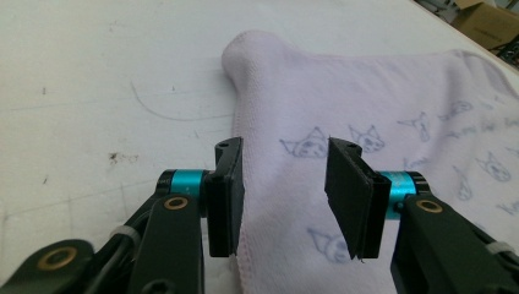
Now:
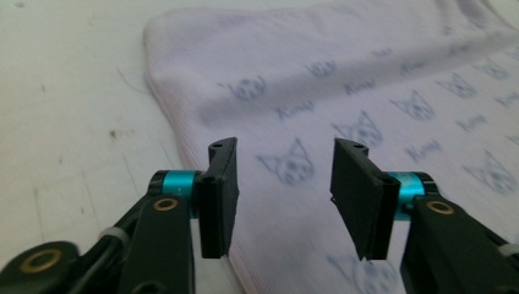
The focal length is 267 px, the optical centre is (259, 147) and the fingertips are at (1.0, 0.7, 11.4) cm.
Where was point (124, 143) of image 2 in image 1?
[124, 170]
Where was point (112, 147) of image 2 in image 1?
[109, 172]
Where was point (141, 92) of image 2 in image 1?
[152, 113]
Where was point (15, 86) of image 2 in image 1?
[12, 82]
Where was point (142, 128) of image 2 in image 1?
[148, 154]
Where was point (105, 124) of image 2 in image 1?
[107, 144]
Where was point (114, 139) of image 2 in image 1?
[114, 163]
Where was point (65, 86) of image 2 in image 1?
[69, 92]
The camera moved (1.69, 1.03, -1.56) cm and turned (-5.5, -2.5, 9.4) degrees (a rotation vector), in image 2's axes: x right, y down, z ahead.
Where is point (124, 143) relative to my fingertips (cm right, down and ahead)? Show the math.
In image 1: (124, 170)
Lens distortion: small
Without the rotation = (124, 170) rotated by (5.5, 2.5, -9.4) degrees = (143, 164)
Parallax in y = 164 − 143 = 21 px
Pixels from centre = 164 − 147 = 17 px
Depth = (focal length × move down − pixels from centre × move ahead) / parallax = (267 × 1.03 − 17 × (-1.56)) / 21 = (275.01 − (-26.52)) / 21 = 301.53 / 21 = 14.4 cm
Right of the camera = (x − centre x) × depth / focal length = (124 − 259) × 14.4 / 267 = -7.3 cm
Down from the camera = (y − centre y) × depth / focal length = (143 − 147) × 14.4 / 267 = -0.2 cm
From the fingertips = (right, down, depth) − fingertips = (-7.3, -0.2, 14.4) − (1.0, 0.7, 11.4) = (-8.3, -0.9, 3.0) cm
Would closing now pinch that exact spot? no
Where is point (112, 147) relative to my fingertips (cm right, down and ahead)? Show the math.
In image 1: (109, 172)
Lens distortion: small
Without the rotation = (109, 172) rotated by (5.5, 2.5, -9.4) degrees = (129, 169)
Parallax in y = 169 − 147 = 22 px
Pixels from centre = 169 − 147 = 22 px
Depth = (focal length × move down − pixels from centre × move ahead) / parallax = (267 × 1.03 − 22 × (-1.56)) / 22 = (275.01 − (-34.32)) / 22 = 309.33 / 22 = 14.1 cm
Right of the camera = (x − centre x) × depth / focal length = (112 − 259) × 14.1 / 267 = -7.8 cm
Down from the camera = (y − centre y) × depth / focal length = (147 − 147) × 14.1 / 267 = 0.0 cm
From the fingertips = (right, down, depth) − fingertips = (-7.8, 0.0, 14.1) − (1.0, 0.7, 11.4) = (-8.8, -0.7, 2.7) cm
Would closing now pinch that exact spot? no
